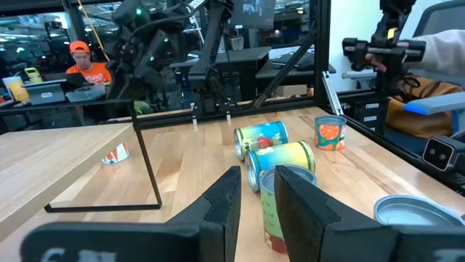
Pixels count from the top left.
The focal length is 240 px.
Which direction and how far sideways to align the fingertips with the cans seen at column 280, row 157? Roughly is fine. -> Roughly 61 mm to the right.
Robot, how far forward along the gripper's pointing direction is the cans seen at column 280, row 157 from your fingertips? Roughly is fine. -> About 239 mm.
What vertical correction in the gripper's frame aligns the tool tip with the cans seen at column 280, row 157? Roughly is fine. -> You'd move 106 mm down.
